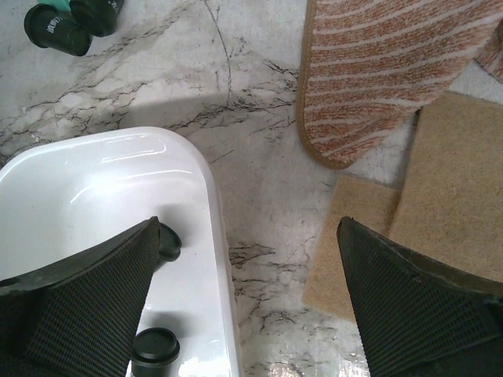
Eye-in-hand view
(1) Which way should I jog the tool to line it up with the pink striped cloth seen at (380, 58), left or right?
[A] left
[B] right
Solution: B
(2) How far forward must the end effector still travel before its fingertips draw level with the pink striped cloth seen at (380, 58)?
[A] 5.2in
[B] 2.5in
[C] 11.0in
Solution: A
